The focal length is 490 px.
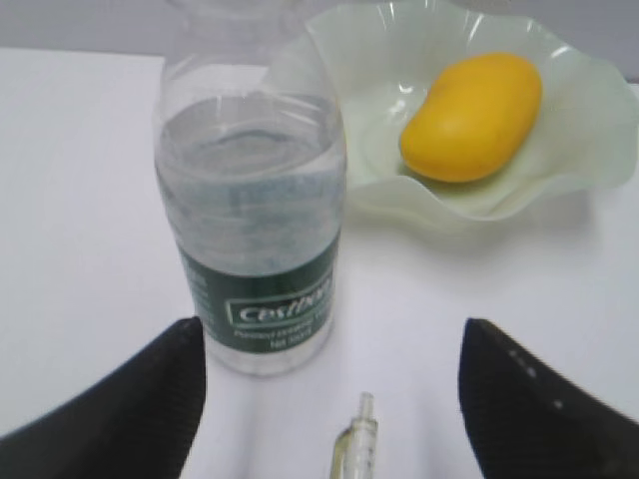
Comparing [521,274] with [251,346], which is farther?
[521,274]

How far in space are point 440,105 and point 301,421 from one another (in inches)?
7.06

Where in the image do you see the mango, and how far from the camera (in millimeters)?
[470, 118], 265 millimeters

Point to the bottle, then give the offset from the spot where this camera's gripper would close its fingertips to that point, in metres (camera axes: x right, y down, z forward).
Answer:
(249, 220), offset (-0.022, -0.032, 0.016)

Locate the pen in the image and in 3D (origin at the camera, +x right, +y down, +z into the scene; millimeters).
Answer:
(351,450), at (12, 86, 184)

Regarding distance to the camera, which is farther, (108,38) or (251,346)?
(108,38)

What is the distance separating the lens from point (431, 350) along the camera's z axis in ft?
0.720

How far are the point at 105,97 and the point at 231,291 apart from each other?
25.0 cm

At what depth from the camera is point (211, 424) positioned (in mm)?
194

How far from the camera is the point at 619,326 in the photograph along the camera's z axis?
0.762ft

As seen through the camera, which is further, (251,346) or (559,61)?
(559,61)

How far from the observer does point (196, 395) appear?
0.113 meters

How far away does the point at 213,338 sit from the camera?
189 mm

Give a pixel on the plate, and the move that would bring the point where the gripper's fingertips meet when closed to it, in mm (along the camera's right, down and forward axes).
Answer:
(590,139), offset (148, -77, 155)

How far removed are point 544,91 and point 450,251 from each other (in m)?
0.140

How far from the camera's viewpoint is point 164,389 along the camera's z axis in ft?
0.308

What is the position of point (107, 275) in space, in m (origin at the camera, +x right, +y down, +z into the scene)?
(-0.103, 0.026, 0.240)

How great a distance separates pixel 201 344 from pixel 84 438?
4.7cm

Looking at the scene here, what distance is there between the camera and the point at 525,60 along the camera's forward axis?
1.005 feet

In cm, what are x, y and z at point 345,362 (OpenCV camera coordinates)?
(1.1, 6.1, 21.4)

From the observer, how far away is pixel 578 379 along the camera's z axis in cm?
21.3
